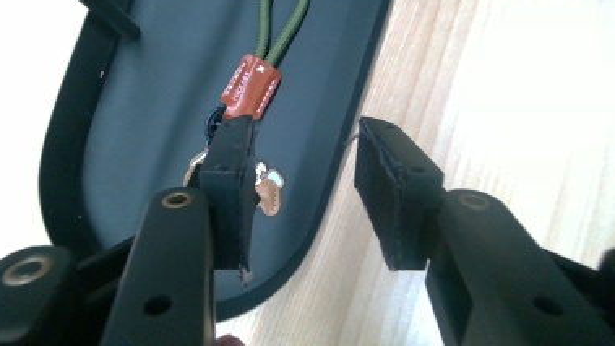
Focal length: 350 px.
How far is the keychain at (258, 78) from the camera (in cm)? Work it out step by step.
Real size: about 2.6 cm
Edges: (236, 70), (277, 86)
Apparent size = sqrt((277 - 236)^2 + (86 - 70)^2) = 44 px
Distance from the camera = focal length * real size / apparent size = 350 * 2.6 / 44 = 20.7 cm
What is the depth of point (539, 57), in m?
0.215
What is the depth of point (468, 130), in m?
0.214
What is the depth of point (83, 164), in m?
0.214
